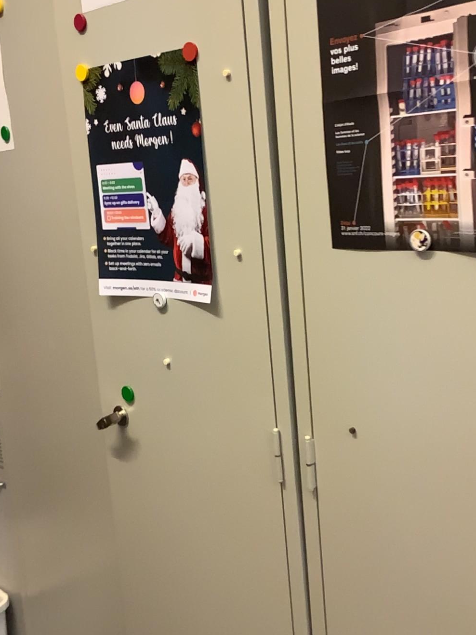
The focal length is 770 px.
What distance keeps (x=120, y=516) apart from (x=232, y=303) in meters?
0.61

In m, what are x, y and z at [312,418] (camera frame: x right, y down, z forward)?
(0.12, 0.16, 1.21)

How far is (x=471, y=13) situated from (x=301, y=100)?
0.29 m

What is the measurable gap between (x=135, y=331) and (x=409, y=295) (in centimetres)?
61

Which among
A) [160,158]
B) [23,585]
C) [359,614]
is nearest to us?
[359,614]

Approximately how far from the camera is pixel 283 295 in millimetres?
1203

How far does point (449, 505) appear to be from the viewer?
106cm

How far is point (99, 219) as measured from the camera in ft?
4.77

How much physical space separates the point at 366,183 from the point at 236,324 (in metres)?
0.36

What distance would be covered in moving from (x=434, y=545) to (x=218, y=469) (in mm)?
434

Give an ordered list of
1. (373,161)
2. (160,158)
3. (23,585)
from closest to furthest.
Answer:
(373,161) < (160,158) < (23,585)

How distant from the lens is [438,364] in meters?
1.02

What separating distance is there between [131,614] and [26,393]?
55 cm

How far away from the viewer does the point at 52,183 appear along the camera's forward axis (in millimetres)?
1565

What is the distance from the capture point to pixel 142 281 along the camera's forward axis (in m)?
1.41

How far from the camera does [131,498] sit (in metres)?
1.59

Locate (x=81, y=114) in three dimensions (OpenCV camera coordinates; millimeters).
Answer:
(-300, -386, 1455)

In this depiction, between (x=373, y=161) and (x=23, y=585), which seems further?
(x=23, y=585)

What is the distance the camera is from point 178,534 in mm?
1511

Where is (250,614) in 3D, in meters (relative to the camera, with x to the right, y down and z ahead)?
(0.02, 0.53, 1.41)

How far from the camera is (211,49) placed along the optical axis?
120 cm
